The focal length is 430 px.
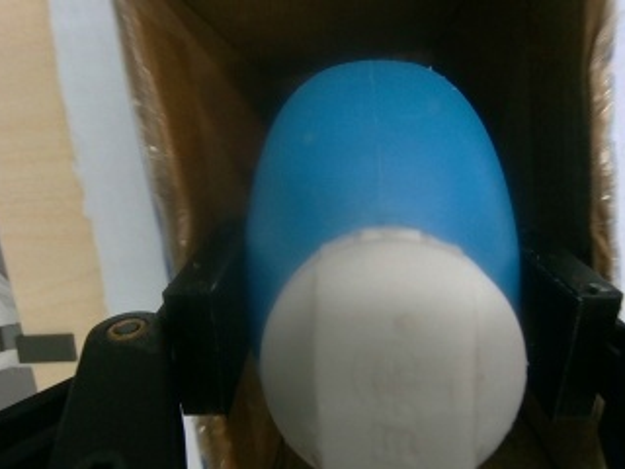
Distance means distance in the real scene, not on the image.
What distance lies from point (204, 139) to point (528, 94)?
9.4 centimetres

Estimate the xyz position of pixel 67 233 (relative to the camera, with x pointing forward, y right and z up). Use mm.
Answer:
(303, -171, 1)

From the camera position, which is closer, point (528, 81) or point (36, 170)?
point (528, 81)

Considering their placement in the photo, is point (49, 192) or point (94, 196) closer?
point (94, 196)

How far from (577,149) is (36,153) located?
323 millimetres

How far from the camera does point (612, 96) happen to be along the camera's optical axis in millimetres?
230

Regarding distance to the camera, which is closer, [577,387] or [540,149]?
[577,387]

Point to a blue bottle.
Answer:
(375, 196)

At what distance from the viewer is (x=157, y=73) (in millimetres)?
101

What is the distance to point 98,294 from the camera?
0.31 meters

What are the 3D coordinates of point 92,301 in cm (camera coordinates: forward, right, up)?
(30.7, -15.6, -4.8)

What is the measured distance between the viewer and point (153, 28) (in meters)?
0.10

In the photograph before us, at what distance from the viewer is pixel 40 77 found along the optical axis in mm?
287

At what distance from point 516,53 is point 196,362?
0.12 meters

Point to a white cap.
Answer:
(395, 352)

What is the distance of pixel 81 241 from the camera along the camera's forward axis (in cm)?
30.2

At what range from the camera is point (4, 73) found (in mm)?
291

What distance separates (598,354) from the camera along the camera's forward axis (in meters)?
0.07

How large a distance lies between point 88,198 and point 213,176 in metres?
0.21
